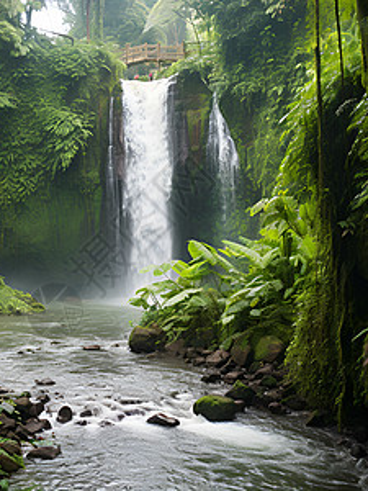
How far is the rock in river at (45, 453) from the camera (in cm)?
532.8
